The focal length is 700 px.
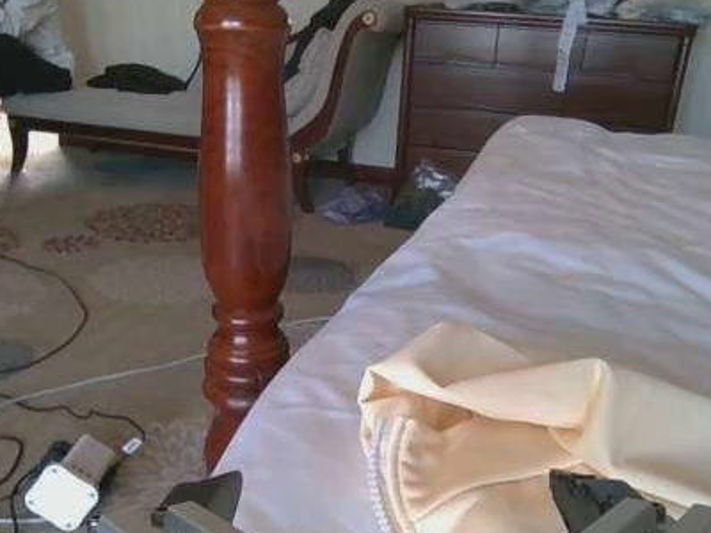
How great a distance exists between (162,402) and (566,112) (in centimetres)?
219.7

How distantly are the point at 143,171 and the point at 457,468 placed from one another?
369.8 centimetres

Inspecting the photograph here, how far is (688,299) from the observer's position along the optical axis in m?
0.608

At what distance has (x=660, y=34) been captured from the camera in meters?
2.852

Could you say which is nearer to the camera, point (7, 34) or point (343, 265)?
point (343, 265)

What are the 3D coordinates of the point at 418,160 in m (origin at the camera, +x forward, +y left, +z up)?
(3.265, -0.291, 0.479)

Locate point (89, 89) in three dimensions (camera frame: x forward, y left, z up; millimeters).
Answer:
(3589, 1330, 880)

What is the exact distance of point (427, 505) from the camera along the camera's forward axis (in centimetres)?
29.2

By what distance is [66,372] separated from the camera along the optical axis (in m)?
1.689

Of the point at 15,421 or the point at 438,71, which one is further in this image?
the point at 438,71

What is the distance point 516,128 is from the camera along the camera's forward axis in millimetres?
1522

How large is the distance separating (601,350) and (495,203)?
41.3cm

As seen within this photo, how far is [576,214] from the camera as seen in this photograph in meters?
0.852

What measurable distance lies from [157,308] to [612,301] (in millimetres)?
1700

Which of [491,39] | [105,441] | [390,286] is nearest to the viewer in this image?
[390,286]

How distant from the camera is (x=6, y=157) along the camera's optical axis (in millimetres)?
3856

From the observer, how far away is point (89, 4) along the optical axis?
4050 millimetres

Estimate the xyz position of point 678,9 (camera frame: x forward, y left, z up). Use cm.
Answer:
(282.6, -127.3, 100.8)

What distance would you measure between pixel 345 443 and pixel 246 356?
1.373 ft

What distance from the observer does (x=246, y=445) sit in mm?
357

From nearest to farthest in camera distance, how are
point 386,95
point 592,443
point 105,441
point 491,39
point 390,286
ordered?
point 592,443, point 390,286, point 105,441, point 491,39, point 386,95

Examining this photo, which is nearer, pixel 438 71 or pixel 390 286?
pixel 390 286

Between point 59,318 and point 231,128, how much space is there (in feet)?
4.933
